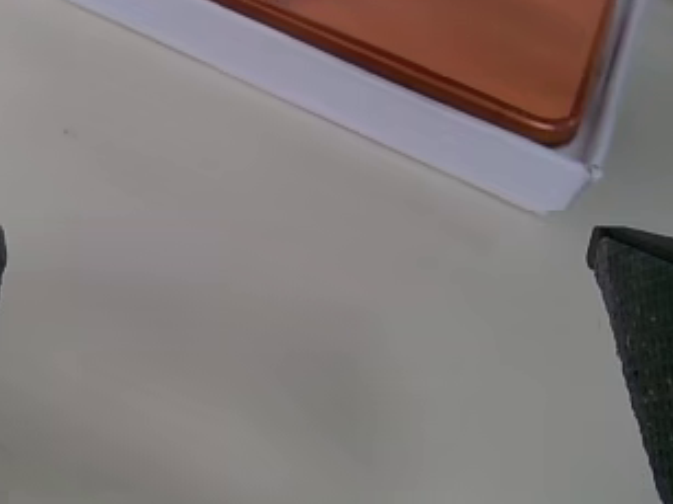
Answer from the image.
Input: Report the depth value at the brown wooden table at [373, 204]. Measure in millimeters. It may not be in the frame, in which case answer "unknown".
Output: unknown
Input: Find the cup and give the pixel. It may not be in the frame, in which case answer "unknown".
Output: unknown
